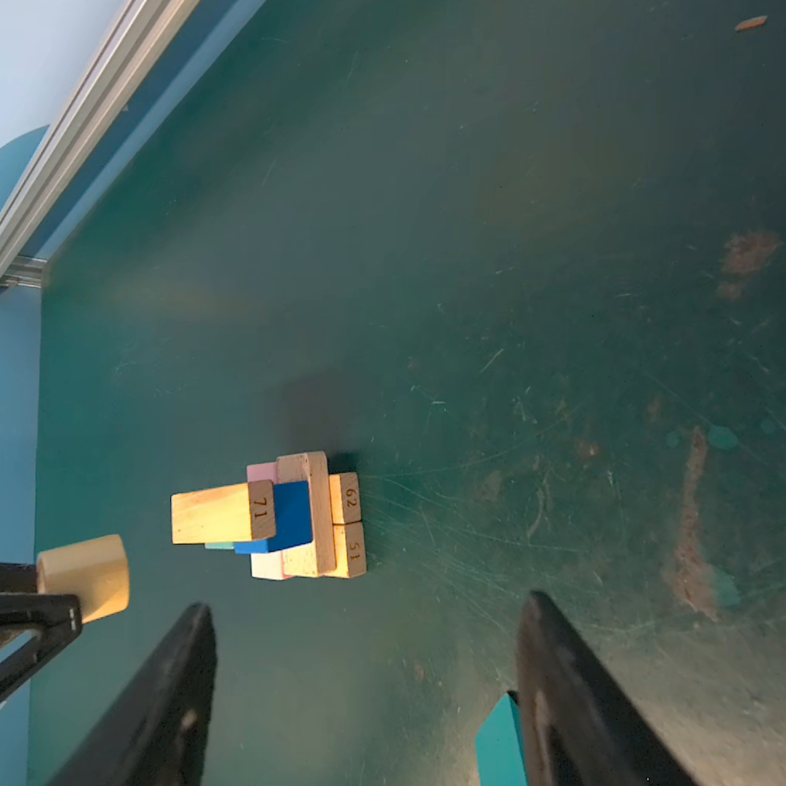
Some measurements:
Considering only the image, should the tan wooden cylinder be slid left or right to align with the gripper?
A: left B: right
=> B
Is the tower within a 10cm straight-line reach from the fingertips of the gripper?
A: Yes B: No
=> B
